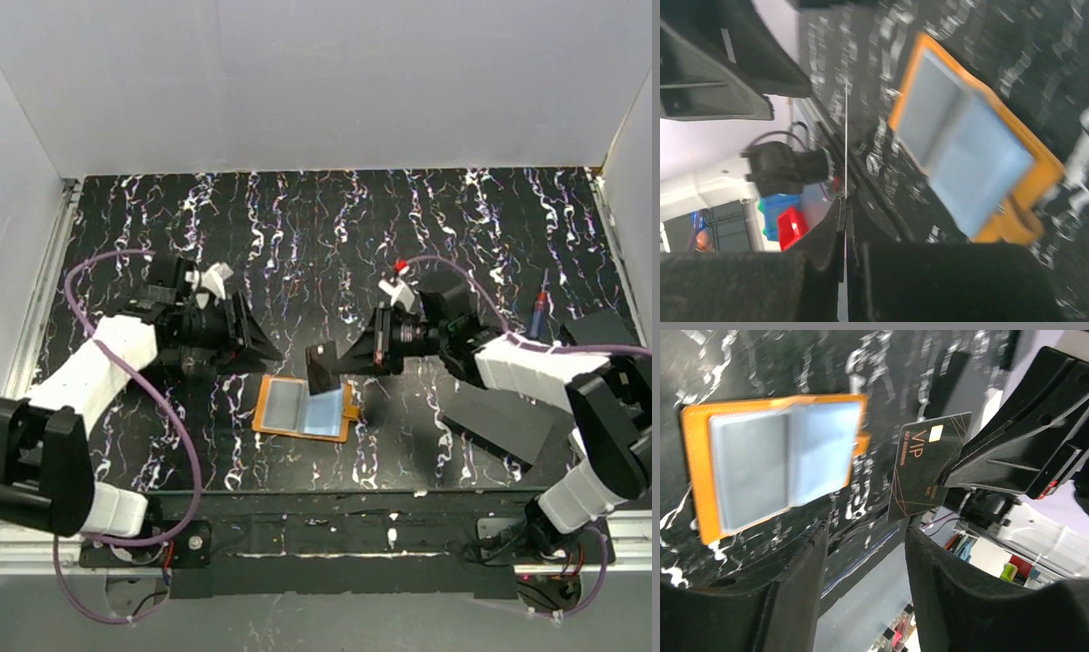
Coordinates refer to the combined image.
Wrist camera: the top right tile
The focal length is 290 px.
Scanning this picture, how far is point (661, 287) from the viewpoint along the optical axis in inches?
1.14

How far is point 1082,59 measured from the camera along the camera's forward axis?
0.507 feet

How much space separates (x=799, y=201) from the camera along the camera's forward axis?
2.971 ft

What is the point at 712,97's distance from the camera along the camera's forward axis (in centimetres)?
18.8

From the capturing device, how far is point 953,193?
0.782 feet

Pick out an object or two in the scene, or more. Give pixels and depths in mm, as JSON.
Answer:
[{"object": "card holder", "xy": [968, 161], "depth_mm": 216}]

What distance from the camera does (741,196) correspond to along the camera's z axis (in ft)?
1.469

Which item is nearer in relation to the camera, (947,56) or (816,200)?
(947,56)

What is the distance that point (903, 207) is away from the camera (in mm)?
343

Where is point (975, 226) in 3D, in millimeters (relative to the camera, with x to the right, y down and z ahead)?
(75, 48, 221)

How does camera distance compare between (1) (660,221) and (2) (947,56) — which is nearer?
(2) (947,56)

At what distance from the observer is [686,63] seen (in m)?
0.180

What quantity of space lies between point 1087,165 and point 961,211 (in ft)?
0.298

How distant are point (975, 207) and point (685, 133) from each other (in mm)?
719

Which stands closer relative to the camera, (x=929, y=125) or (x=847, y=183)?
(x=929, y=125)

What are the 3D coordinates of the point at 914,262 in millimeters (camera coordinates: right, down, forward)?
(4, 11, 33)

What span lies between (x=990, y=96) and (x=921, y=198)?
136 millimetres
